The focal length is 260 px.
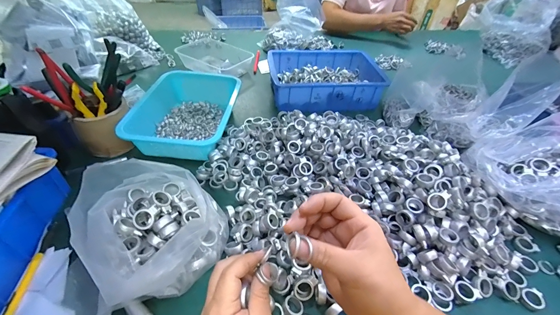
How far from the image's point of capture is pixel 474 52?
86.8cm

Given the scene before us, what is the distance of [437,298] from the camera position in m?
0.334

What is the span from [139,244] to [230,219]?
0.434ft

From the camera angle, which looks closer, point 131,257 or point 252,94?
point 131,257

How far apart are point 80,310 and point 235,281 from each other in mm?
232

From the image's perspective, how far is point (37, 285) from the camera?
0.328 meters

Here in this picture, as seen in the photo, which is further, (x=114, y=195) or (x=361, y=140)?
(x=361, y=140)

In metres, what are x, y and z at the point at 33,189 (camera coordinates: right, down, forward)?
(-0.348, 0.046, 0.361)

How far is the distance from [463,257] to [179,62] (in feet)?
2.796

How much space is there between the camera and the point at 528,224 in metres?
0.420

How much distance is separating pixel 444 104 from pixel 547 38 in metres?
0.604

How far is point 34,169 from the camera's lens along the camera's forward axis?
34.0cm

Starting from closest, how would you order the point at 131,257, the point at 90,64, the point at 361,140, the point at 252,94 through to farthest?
the point at 131,257 → the point at 361,140 → the point at 90,64 → the point at 252,94

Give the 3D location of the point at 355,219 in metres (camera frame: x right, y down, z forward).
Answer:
(0.067, 0.055, 0.229)

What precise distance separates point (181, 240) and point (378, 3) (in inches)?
48.54

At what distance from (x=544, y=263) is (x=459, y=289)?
0.485 feet

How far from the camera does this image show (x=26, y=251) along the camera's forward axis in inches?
13.75

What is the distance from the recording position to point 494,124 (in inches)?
16.83

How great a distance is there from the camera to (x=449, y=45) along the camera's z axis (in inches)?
38.04

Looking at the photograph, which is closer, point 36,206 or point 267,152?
point 36,206

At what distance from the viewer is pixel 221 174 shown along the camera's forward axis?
1.560ft

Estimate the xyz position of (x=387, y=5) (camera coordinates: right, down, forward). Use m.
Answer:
(0.482, -0.683, 1.149)

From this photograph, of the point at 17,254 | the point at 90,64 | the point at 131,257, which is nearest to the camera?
the point at 131,257
